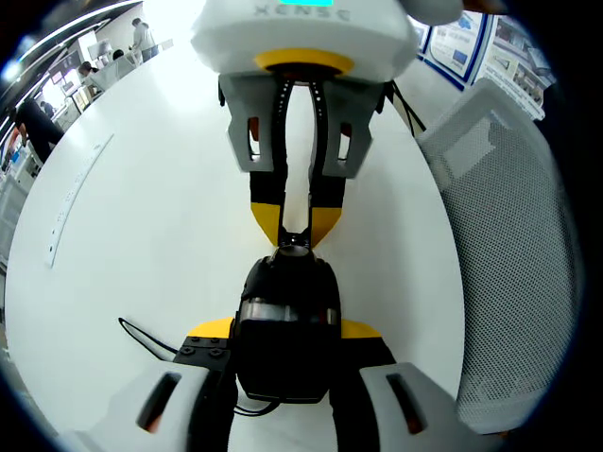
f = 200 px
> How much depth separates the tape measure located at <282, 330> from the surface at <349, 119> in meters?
0.031 m.
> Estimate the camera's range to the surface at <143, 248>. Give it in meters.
0.150 m.
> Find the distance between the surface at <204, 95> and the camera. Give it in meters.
0.289 m.
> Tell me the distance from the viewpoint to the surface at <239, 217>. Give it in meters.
0.175 m.
